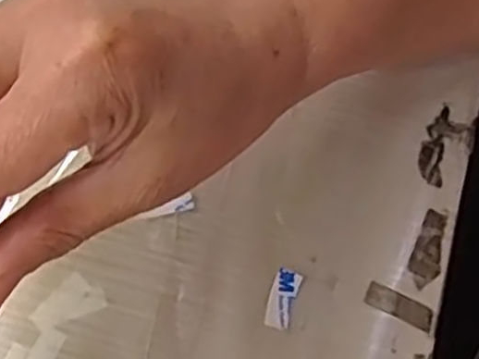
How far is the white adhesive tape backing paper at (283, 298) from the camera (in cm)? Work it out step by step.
Edges: (291, 269), (273, 329)
Physical size: about 2.6 cm
Apparent size = sqrt((291 - 273)^2 + (329 - 269)^2) = 63 px
Focal length: about 740 px
Distance from the camera = focal length * physical size / apparent size = 740 * 2.6 / 63 = 30.5 cm
